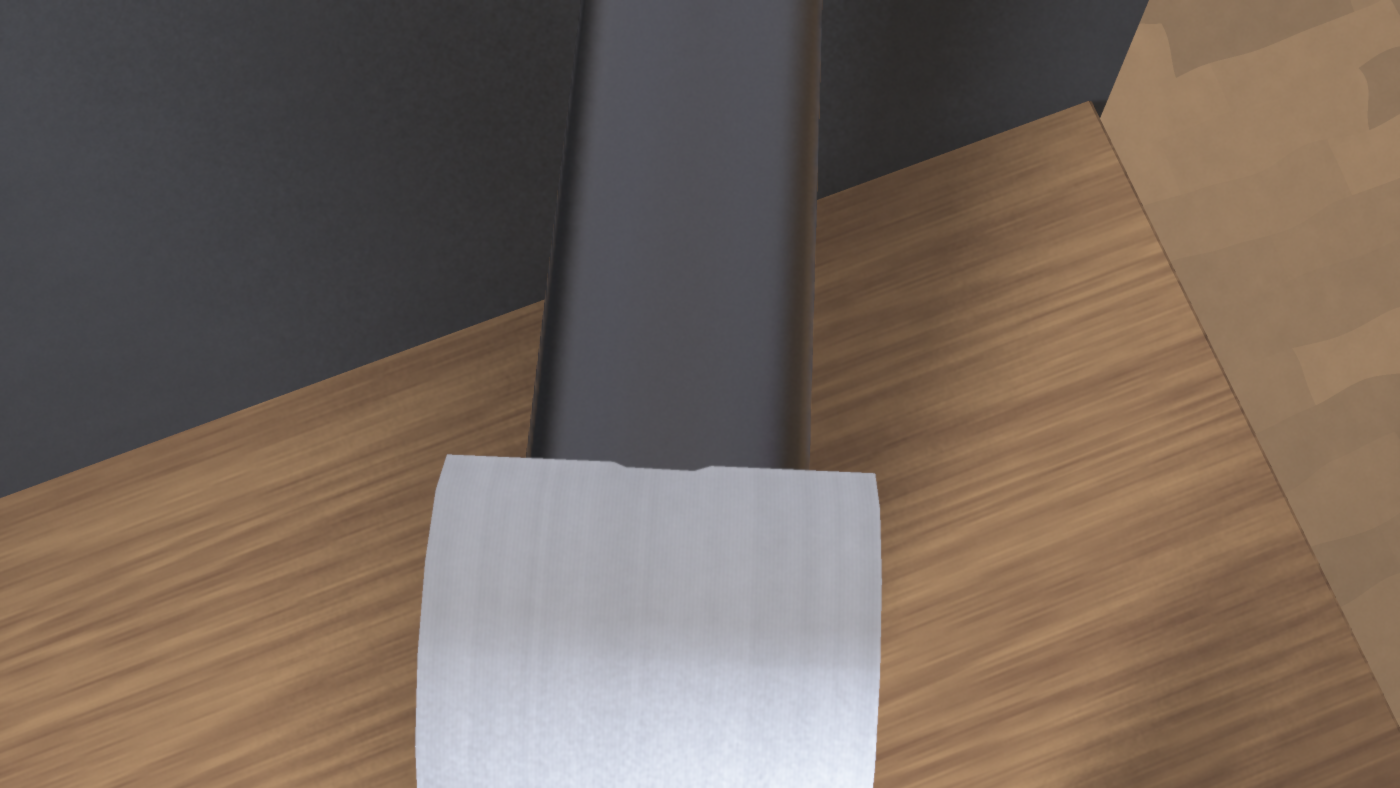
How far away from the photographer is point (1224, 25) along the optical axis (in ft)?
6.876

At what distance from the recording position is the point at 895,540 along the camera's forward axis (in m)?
1.062

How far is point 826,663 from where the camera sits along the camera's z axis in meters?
0.328

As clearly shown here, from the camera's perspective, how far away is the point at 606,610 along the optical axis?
33.0 cm

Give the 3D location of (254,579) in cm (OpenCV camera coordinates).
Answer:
(-20.4, 8.5, 105.3)

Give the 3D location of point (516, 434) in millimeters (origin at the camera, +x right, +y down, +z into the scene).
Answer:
(-86, 19, 1076)

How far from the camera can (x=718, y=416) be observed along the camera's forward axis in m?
0.360

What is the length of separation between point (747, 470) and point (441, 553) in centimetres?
5.0

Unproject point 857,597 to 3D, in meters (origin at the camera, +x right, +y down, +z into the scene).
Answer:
(0.023, 0.029, 0.331)

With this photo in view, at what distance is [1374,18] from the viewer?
6.888ft

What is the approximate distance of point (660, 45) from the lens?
40.9cm

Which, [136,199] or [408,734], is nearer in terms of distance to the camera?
[136,199]

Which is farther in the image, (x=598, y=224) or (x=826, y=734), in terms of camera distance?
(x=598, y=224)

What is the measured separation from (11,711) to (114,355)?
0.605 ft

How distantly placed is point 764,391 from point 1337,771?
73.8cm

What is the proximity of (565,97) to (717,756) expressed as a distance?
1.971 feet

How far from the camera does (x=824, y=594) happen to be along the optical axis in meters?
0.331

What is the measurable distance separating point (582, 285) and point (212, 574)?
710 millimetres

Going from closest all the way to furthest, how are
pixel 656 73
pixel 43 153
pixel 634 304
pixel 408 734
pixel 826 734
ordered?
pixel 826 734 → pixel 634 304 → pixel 656 73 → pixel 43 153 → pixel 408 734

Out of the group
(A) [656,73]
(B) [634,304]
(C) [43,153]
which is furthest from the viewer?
(C) [43,153]

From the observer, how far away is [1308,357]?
1997 millimetres

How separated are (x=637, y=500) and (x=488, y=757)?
4.3 centimetres

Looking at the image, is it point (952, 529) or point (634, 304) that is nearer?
point (634, 304)
